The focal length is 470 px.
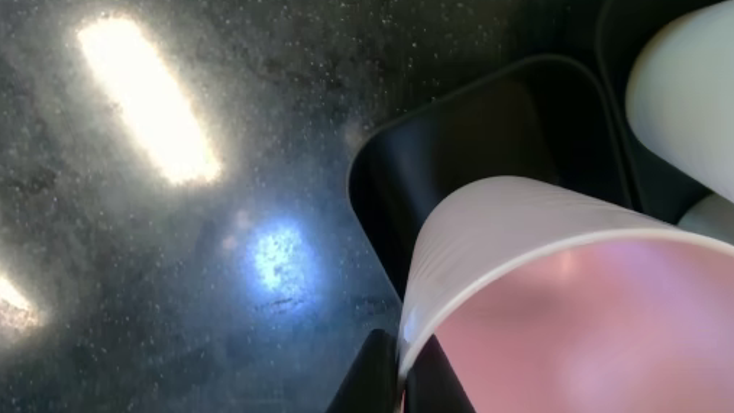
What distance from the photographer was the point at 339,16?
0.594ft

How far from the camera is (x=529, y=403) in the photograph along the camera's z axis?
0.461 ft

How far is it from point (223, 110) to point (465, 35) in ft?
0.331

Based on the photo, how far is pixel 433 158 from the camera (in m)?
0.199

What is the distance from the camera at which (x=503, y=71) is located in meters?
0.190

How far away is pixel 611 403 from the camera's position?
5.21 inches

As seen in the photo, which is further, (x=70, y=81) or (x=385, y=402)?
(x=70, y=81)

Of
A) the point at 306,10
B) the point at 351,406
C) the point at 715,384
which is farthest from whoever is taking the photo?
the point at 306,10

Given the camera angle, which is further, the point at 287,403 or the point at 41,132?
the point at 287,403

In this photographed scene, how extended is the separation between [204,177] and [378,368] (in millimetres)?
140

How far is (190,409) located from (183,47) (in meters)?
0.170

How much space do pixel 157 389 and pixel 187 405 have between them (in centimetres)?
1.7

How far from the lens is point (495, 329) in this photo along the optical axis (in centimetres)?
16.0

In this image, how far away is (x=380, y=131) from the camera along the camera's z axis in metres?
0.195

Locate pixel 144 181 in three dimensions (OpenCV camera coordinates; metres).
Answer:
(-0.092, -0.010, 0.196)

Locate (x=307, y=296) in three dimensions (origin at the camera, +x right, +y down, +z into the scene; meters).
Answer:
(-0.027, 0.042, 0.217)

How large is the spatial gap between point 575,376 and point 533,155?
0.313ft

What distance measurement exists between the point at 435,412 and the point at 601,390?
0.296 feet

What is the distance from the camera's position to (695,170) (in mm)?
154

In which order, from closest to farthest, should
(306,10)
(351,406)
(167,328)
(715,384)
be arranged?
1. (351,406)
2. (715,384)
3. (306,10)
4. (167,328)

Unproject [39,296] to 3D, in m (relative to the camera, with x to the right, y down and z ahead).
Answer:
(-0.145, 0.040, 0.209)

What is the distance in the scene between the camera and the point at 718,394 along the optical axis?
111mm

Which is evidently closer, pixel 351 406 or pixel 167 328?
pixel 351 406
